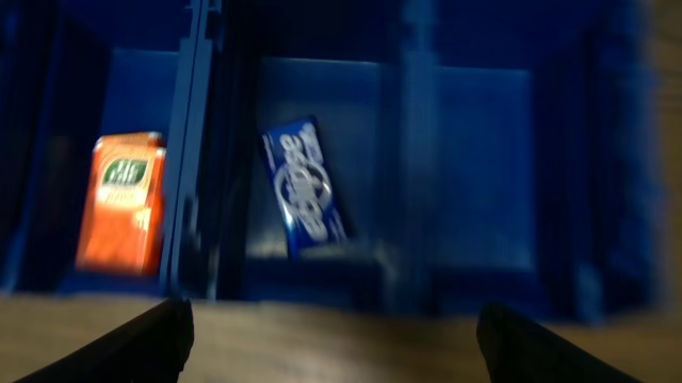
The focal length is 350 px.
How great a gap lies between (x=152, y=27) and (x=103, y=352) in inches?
7.84

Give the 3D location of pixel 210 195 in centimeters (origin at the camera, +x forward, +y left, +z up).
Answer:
(16.2, 6.0, 0.0)

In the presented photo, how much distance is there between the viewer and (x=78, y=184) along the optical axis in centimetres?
19.6

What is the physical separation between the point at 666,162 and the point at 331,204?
0.23m

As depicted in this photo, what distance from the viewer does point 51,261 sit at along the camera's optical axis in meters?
0.18

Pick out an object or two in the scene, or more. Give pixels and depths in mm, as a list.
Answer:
- tray [309,90]: 231 mm

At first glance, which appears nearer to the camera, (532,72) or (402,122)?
(402,122)

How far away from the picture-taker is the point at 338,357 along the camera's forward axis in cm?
21.0

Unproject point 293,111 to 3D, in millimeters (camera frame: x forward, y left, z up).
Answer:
(228, 30, 55)

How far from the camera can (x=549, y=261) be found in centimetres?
20.1

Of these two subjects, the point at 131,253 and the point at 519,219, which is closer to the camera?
the point at 131,253

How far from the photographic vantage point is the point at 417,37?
6.12 inches

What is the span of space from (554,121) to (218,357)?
245 mm

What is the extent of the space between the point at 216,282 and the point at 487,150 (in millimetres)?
184

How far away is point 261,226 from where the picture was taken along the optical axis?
0.699 ft

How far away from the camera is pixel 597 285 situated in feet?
0.55

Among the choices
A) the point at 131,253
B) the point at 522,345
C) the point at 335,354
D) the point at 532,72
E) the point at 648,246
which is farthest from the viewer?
the point at 532,72

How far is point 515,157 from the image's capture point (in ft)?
0.75
